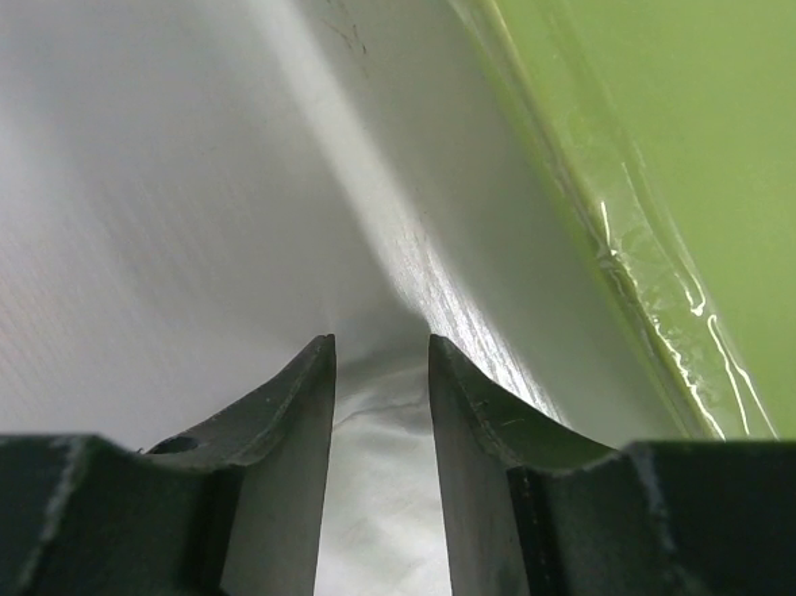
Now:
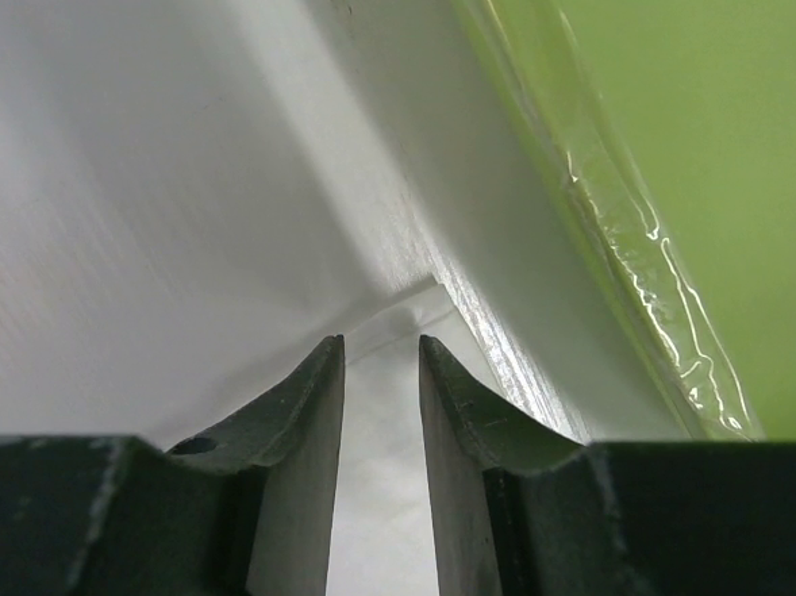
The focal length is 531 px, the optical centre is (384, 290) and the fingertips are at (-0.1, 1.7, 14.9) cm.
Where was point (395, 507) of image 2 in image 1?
[403, 567]
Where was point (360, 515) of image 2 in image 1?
[365, 575]
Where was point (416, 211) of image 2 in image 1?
[432, 254]
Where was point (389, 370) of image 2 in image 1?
[394, 425]
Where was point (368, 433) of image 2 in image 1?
[371, 489]
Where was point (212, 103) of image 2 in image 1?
[221, 142]
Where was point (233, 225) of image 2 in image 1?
[239, 269]
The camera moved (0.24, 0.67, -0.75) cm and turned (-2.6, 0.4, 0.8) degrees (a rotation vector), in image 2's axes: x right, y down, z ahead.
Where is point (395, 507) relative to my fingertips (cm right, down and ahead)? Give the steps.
Same point in image 1: (403, 567)
Lens distortion: small
With the camera's turn undone = (403, 567) rotated by (2.6, -0.4, -0.8) degrees = (403, 537)
Disparity in y = 537 - 507 = 30 px
Pixels from centre = 537 - 290 = 247 px
Depth = (focal length · move down - pixels from centre · move ahead) / disparity = (531 · 0.67 - 247 · (-0.75)) / 30 = (355.77 - (-185.25)) / 30 = 541.02 / 30 = 18.0 cm
Right of the camera = (x - centre x) · depth / focal length = (395 - 384) · 18.0 / 531 = 0.4 cm
Down from the camera = (y - centre y) · depth / focal length = (507 - 290) · 18.0 / 531 = 7.4 cm
Offset = (right, down, depth) - fingertips = (0.4, 7.4, 18.0) - (-0.1, 1.7, 14.9) = (0.5, 5.7, 3.1) cm
Between the fingers? no
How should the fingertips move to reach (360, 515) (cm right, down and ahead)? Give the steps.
Same point in image 1: (365, 575)
Lens distortion: small
With the camera's turn undone = (365, 575) rotated by (2.6, -0.4, -0.8) degrees = (365, 545)
Disparity in y = 545 - 515 = 30 px
Pixels from centre = 545 - 290 = 255 px
Depth = (focal length · move down - pixels from centre · move ahead) / disparity = (531 · 0.67 - 255 · (-0.75)) / 30 = (355.77 - (-191.25)) / 30 = 547.02 / 30 = 18.2 cm
Right of the camera = (x - centre x) · depth / focal length = (360 - 384) · 18.2 / 531 = -0.8 cm
Down from the camera = (y - centre y) · depth / focal length = (515 - 290) · 18.2 / 531 = 7.7 cm
Offset = (right, down, depth) - fingertips = (-0.8, 7.7, 18.2) - (-0.1, 1.7, 14.9) = (-0.7, 6.0, 3.3) cm
Between the fingers? no
